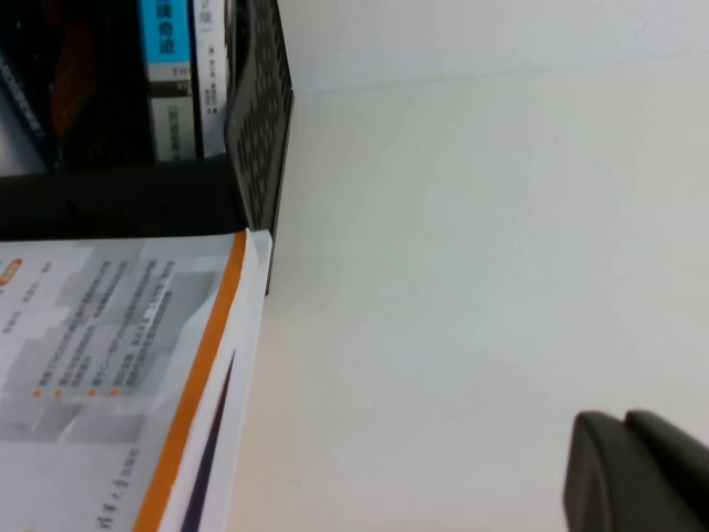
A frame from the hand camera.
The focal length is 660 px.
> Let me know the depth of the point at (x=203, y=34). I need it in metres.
0.321 m
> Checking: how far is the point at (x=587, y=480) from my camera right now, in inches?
4.1 in
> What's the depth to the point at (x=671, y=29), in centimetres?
54.3 cm
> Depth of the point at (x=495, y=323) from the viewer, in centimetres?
34.3 cm
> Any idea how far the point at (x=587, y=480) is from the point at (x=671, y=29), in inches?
21.4 in
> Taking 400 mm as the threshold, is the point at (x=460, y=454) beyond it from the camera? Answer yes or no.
no
